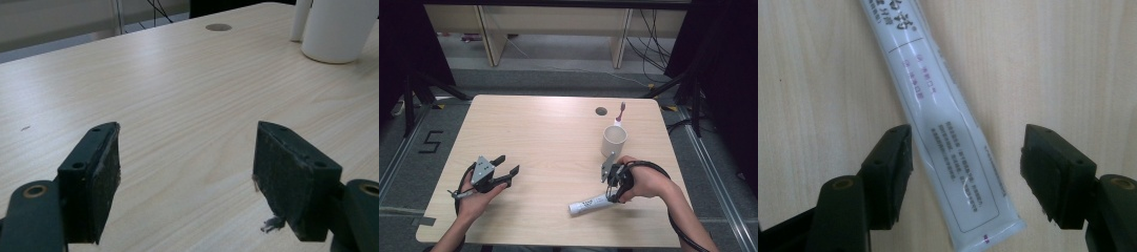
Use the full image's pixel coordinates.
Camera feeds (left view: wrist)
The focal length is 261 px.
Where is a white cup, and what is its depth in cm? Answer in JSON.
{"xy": [345, 17], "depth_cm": 29.5}
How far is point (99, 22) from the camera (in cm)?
153.9
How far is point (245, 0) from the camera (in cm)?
129.2
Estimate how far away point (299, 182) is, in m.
0.074
